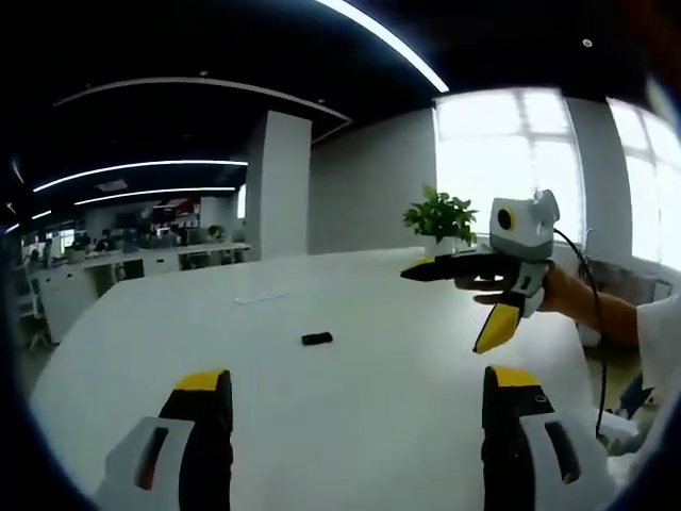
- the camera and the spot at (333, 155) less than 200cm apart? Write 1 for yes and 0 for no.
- 0
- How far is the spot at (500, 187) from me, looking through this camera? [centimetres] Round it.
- approximately 180cm
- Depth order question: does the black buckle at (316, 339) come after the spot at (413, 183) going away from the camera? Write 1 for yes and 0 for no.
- 0
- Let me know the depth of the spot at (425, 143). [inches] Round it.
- approximately 88in
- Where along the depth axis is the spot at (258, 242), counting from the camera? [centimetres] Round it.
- approximately 270cm
